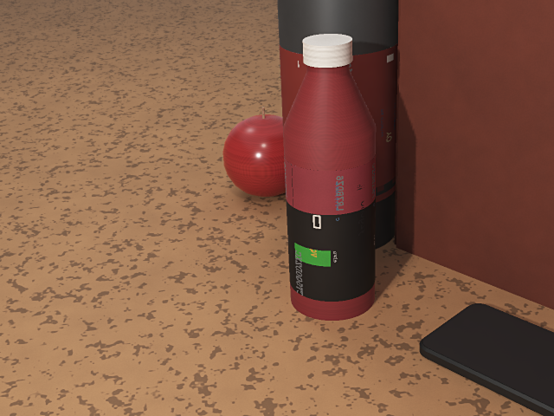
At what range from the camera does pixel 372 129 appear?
501mm

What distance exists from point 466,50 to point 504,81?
1.29 inches

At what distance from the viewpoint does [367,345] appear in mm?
514

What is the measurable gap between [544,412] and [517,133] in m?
0.175

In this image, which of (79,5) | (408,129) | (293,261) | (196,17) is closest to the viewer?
(293,261)

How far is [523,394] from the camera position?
1.483 ft

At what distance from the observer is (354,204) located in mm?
508

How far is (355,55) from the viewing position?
556 millimetres

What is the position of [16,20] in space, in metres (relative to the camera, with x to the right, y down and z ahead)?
(-0.469, -0.338, 1.464)

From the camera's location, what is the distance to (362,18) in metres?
0.547

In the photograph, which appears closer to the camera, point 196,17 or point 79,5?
point 196,17

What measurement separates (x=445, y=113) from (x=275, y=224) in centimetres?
18.5

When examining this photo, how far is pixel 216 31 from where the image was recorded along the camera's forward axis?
131.2 centimetres

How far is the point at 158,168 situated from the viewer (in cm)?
79.7

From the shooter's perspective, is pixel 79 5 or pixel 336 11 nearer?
pixel 336 11

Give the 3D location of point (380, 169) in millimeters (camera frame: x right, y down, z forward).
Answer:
(77, -29, 602)

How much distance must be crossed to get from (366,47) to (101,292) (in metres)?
0.257
